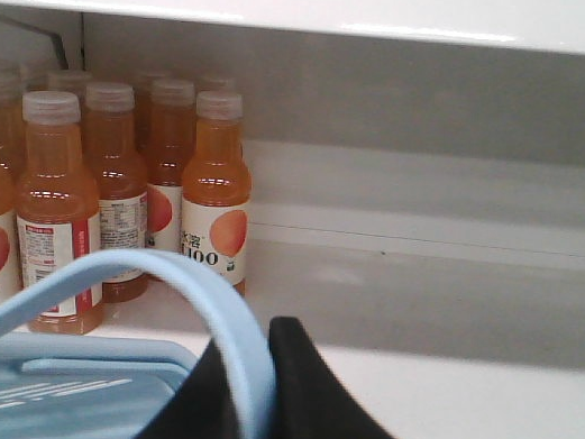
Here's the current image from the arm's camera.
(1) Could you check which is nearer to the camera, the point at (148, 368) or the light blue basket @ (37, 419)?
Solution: Should be the point at (148, 368).
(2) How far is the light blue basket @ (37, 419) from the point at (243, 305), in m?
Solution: Somewhere around 0.294 m.
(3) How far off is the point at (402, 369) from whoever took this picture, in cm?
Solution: Looks like 48.3 cm.
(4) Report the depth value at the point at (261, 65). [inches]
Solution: 24.3 in or so.
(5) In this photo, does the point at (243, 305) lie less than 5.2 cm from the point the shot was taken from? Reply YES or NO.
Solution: NO.
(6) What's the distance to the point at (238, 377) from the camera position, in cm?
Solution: Its depth is about 9.1 cm.
